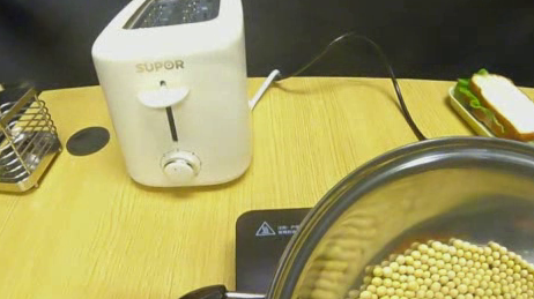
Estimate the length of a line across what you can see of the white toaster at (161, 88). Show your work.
Physical size ≈ 10.5 cm
Opposite edges: (105, 93), (246, 81)
Apparent size = sqrt((246 - 105)^2 + (93 - 81)^2) = 142 px
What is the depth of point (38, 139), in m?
0.340
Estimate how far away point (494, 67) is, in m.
0.539
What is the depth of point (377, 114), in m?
0.422
